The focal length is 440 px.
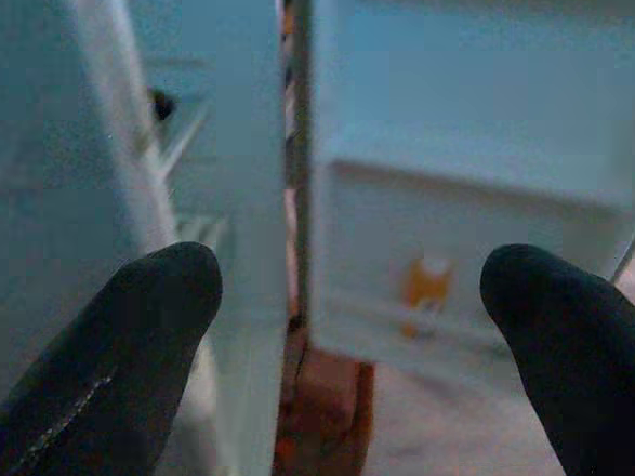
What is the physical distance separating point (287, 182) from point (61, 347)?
19.16 inches

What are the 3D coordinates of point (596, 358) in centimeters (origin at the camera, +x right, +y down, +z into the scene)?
(4.4, 1.9, 6.9)

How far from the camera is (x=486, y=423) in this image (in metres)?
0.869

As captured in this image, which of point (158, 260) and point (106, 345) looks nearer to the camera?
point (106, 345)

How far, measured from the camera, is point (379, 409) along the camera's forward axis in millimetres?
880

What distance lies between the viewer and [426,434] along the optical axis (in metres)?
0.848

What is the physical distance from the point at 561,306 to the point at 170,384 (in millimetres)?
73

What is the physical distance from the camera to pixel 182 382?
0.289ft

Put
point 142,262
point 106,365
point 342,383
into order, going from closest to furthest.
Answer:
1. point 106,365
2. point 142,262
3. point 342,383

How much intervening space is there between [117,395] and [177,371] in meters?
0.020

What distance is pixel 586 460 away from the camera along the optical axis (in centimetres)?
6.8

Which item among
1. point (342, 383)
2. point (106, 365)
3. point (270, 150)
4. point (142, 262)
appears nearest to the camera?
point (106, 365)

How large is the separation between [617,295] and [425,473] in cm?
84.3

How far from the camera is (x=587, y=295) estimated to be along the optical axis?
7.7 centimetres

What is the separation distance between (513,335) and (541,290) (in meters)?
0.014

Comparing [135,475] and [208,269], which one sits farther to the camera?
[208,269]

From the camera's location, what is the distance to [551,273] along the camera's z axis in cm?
8.7

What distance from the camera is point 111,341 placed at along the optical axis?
6.7cm

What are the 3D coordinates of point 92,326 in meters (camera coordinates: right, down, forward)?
(-0.035, 0.014, 0.069)

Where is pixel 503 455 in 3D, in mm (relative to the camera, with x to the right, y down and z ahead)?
(354, 414, 823)

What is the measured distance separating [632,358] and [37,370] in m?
0.087

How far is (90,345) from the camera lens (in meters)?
0.066

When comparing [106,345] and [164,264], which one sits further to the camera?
[164,264]
